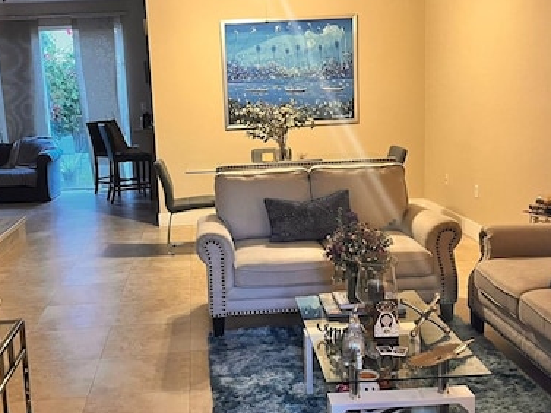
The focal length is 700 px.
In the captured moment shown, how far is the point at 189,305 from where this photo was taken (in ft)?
14.7

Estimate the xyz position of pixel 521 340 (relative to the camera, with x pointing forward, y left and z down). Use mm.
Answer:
(3238, -1116, 613)

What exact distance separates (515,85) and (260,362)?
3043mm

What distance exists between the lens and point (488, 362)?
11.3ft

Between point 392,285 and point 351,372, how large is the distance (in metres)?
0.61

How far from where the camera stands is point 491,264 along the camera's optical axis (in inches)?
142

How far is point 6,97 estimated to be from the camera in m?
9.57

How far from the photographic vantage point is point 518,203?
5245mm

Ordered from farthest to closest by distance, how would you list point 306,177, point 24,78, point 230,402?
point 24,78 > point 306,177 > point 230,402

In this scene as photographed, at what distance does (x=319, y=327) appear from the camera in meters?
3.10

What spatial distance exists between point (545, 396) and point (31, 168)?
7.42 meters

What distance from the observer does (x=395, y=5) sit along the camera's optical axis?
7029 mm

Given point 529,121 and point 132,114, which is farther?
point 132,114

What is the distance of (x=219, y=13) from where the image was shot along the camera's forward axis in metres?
6.82

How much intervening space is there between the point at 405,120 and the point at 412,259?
139 inches

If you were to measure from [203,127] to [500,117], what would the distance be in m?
2.87

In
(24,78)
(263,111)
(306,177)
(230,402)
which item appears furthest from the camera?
(24,78)

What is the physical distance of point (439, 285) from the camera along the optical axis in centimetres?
402

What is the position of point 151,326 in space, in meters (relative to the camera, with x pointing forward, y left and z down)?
(4.11, 0.74, 0.71)

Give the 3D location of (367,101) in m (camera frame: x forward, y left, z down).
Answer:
(7.16, -0.93, -1.07)

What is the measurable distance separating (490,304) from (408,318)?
2.12 ft

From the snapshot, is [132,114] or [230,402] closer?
[230,402]
